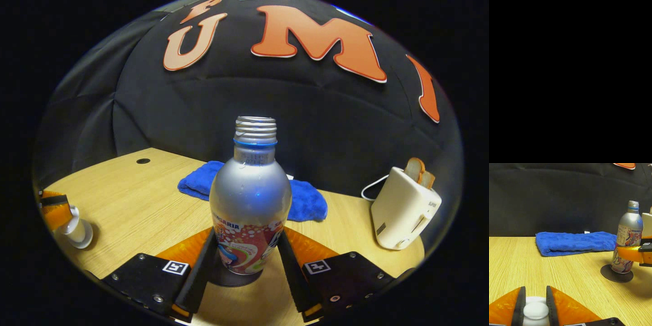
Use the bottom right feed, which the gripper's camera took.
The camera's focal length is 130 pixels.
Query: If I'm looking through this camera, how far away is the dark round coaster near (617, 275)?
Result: 32.2 cm
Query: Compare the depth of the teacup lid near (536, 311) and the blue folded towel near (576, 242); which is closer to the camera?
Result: the teacup lid
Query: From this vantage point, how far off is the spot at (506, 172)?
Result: 39.3 cm
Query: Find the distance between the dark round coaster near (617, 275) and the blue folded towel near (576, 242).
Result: 18.8 cm
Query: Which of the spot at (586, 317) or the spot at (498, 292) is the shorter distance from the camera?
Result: the spot at (586, 317)
